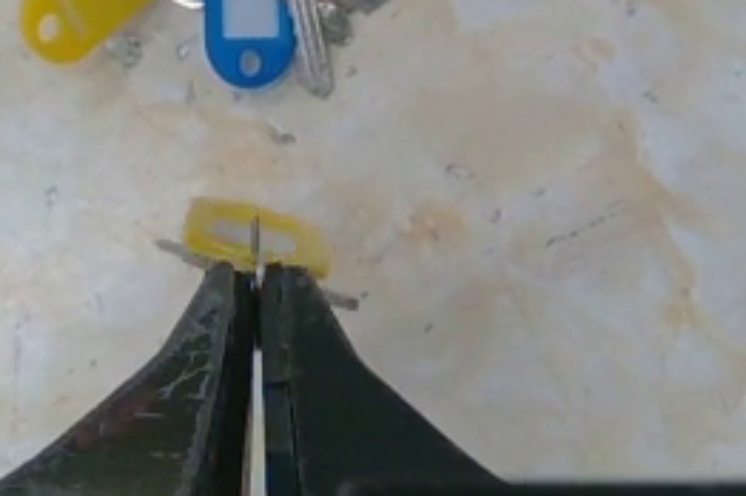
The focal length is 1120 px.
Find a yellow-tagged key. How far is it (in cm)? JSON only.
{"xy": [249, 229], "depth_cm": 26.1}
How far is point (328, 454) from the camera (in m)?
0.083
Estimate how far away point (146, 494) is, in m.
0.075
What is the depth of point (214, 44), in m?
0.259
